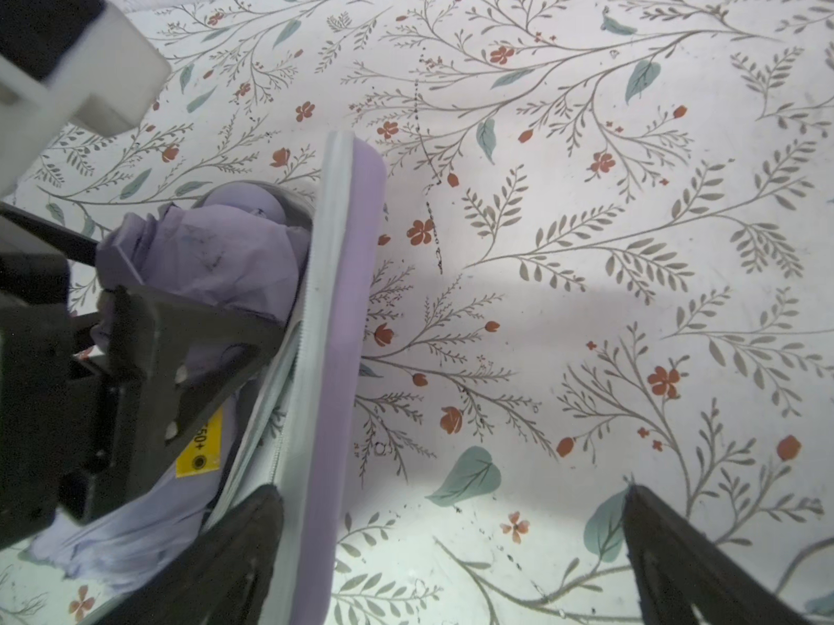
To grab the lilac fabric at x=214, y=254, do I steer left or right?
left
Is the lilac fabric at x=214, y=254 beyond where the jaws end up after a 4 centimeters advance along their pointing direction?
Yes
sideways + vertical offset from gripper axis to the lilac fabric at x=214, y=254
11.5 centimeters left; 3.4 centimeters up
